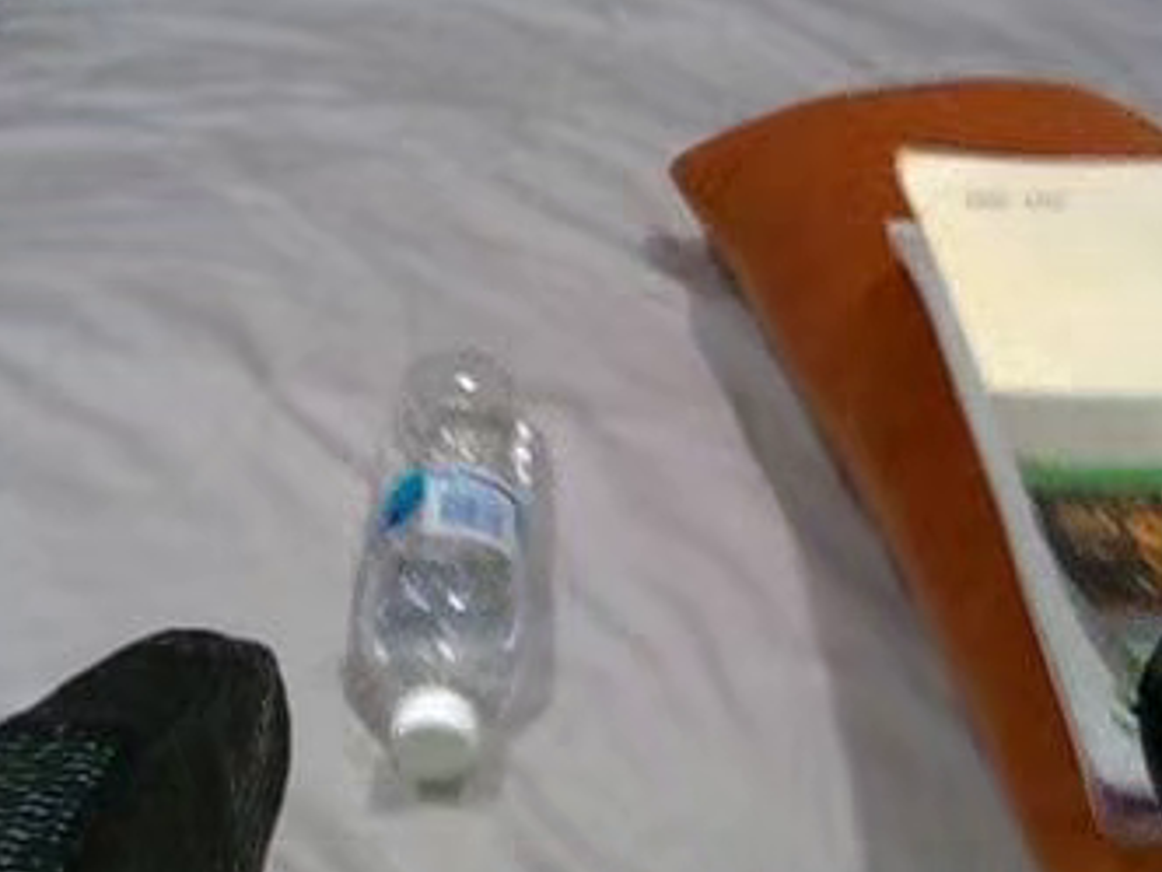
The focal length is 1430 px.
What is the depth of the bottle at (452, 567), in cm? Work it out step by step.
Physical size ~ 5.9 cm
Edge pixels: (361, 561), (525, 573)
Size in pixels = sqrt((525 - 361)**2 + (573 - 561)**2) = 164 px
Distance = focal length * physical size / size in pixels = 1430 * 5.9 / 164 = 51.4 cm
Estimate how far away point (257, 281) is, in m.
0.709
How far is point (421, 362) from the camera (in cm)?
64.9
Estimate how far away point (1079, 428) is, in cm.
40.3
